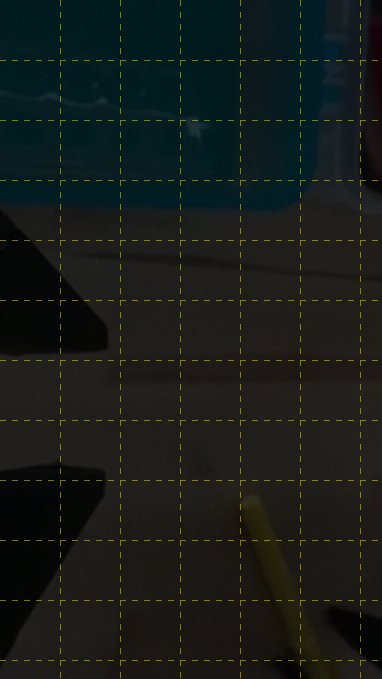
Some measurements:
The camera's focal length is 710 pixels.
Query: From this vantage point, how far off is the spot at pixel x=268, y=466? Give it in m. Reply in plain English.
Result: Close to 0.296 m.
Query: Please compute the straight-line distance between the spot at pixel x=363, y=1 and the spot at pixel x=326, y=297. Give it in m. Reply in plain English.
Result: Around 0.114 m.
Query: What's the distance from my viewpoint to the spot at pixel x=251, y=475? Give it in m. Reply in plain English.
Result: The spot at pixel x=251, y=475 sits about 0.292 m away.
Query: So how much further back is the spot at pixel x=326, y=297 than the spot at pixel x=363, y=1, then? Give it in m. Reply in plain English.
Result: 0.057 m, approximately.
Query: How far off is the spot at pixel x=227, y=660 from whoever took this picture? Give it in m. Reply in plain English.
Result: I'd say 0.300 m.
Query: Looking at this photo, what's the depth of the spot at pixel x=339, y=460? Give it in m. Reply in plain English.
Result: Roughly 0.314 m from the viewpoint.
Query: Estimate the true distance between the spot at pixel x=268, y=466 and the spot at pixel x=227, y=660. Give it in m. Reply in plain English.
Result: The distance is about 0.085 m.
